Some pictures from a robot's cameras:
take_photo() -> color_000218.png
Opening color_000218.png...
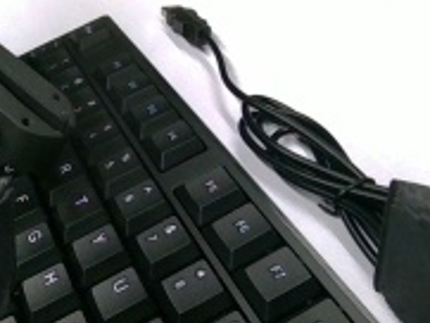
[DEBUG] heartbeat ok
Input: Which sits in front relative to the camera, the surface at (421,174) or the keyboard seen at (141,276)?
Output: keyboard seen at (141,276)
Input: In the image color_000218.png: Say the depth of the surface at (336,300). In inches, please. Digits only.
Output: 5.5
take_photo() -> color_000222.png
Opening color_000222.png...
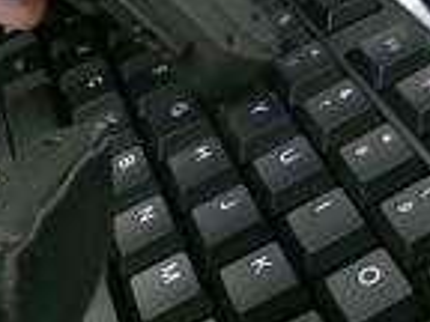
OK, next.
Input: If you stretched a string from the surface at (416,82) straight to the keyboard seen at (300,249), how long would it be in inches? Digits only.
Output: 2.1
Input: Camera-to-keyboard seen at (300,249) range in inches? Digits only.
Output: 5.7
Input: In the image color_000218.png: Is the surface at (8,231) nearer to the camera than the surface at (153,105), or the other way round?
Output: surface at (8,231)
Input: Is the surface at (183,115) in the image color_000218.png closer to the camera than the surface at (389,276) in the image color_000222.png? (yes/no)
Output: no
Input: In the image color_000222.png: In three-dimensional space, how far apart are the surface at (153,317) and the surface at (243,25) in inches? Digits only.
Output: 2.9
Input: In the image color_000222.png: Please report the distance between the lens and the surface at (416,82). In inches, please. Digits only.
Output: 6.3
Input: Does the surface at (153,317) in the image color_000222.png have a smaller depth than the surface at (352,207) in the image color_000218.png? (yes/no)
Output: yes
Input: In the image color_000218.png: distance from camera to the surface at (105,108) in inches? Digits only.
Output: 8.2
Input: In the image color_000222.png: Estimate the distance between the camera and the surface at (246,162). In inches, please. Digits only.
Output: 6.6
